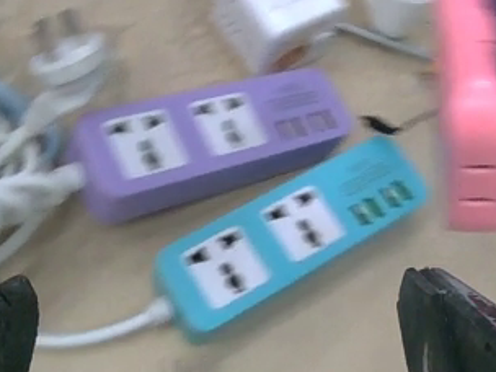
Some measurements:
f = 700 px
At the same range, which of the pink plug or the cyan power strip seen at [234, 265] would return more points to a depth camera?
The cyan power strip

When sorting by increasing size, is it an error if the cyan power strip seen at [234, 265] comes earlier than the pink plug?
Yes

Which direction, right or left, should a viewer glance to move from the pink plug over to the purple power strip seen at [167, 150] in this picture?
Left

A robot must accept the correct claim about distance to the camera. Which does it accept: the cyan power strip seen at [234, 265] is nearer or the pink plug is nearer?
The pink plug is nearer

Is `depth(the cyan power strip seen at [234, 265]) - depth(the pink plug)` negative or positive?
Positive

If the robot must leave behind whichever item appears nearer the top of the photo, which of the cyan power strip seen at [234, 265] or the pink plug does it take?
The cyan power strip

